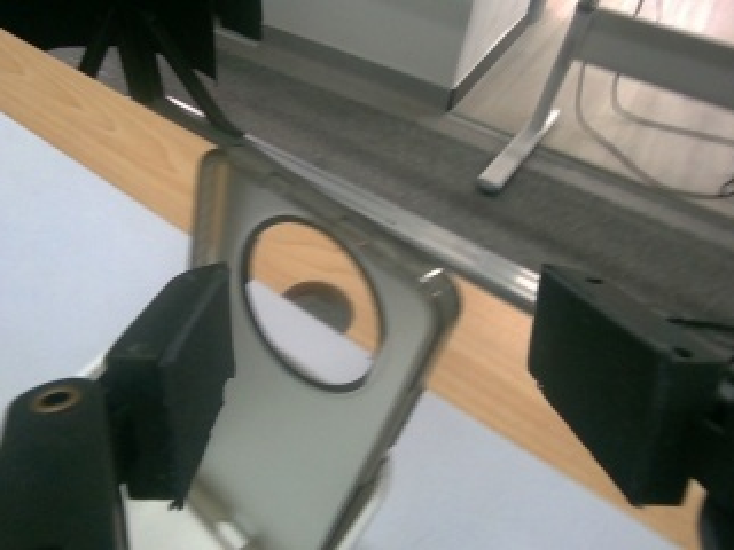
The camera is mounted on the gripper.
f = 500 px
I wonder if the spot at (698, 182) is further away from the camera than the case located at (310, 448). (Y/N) Y.
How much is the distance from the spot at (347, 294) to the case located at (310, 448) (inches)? 6.8 inches.
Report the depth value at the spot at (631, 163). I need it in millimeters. 1605 millimeters.
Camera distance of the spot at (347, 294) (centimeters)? 32.7 centimeters.
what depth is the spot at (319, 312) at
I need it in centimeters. 31.3 centimeters.
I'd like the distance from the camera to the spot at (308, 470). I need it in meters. 0.164 meters.
